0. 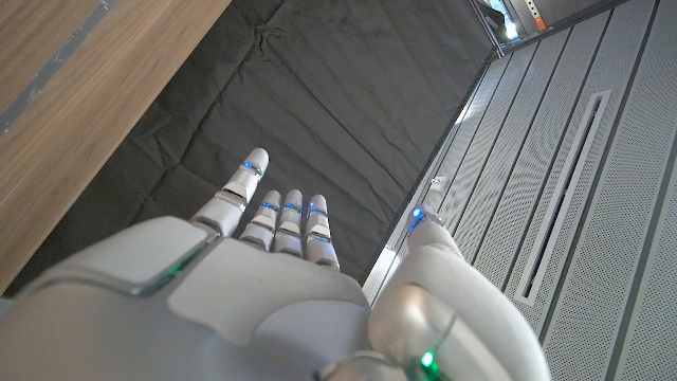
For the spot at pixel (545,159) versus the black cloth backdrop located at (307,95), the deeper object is the spot at pixel (545,159).
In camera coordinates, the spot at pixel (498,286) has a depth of 1258 millimetres.
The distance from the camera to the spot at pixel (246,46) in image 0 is 632 millimetres.
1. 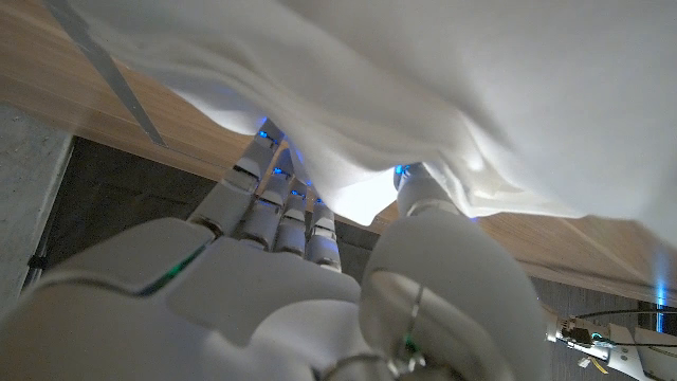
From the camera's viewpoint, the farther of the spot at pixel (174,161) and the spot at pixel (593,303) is the spot at pixel (593,303).
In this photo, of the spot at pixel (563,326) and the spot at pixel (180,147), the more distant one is the spot at pixel (563,326).
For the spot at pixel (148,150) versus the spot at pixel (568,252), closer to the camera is the spot at pixel (568,252).
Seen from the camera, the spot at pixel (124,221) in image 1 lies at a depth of 634 millimetres.
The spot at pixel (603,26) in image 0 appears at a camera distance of 1537 millimetres.
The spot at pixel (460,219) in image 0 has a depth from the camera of 1654 millimetres.
